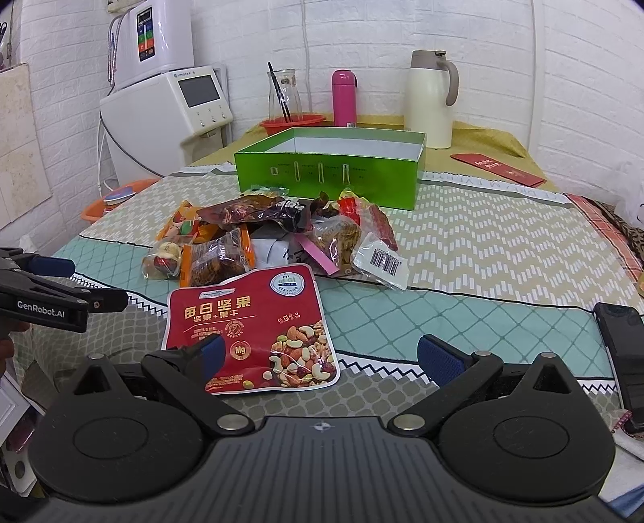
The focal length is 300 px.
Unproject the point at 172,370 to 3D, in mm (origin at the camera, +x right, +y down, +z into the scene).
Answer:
(-43, 32, 75)

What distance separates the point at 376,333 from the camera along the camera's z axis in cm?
21.8

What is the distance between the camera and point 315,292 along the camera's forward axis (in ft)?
0.78

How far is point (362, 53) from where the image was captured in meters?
0.69

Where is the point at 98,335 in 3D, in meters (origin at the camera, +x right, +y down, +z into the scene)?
(-0.209, 0.070, 0.216)

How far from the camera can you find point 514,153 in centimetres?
66.4

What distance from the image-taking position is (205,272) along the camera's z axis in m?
0.25

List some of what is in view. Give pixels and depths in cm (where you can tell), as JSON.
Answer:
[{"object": "black phone", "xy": [620, 350]}, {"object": "empty green box", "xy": [334, 169], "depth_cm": 38.6}, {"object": "red nut pouch", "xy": [257, 326], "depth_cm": 20.7}]

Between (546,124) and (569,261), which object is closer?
(569,261)

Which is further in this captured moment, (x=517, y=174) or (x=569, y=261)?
(x=517, y=174)

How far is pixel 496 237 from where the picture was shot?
0.32 meters

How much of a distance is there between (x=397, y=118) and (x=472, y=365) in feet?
2.71

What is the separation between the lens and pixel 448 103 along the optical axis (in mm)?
592

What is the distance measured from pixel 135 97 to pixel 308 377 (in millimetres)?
967

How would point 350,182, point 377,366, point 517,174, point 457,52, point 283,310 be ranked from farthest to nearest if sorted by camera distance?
point 457,52 → point 517,174 → point 350,182 → point 283,310 → point 377,366

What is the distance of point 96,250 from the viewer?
35.5 centimetres

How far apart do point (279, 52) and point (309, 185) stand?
2.092 ft

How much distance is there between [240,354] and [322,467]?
0.16 m
